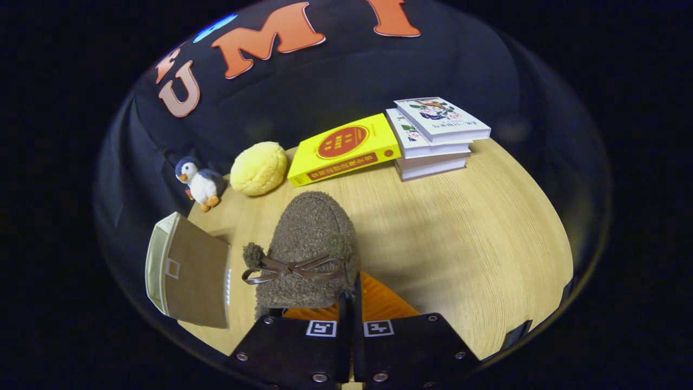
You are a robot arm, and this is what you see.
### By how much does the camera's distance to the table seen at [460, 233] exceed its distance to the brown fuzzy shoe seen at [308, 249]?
Depth-wise, the table seen at [460, 233] exceeds the brown fuzzy shoe seen at [308, 249] by 4.8 inches.

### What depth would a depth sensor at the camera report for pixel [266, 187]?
The distance from the camera to pixel [266, 187] is 16.3 inches.

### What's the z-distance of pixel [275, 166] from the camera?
The camera is separated from pixel [275, 166] by 15.7 inches.

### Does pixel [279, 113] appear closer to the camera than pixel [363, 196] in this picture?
No

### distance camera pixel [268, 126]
Measured from the camera, pixel [268, 126] is 21.6 inches away.

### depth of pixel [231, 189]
Pixel [231, 189] is at a depth of 20.0 inches.

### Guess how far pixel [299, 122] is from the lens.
Pixel [299, 122] has a depth from the camera of 21.6 inches.

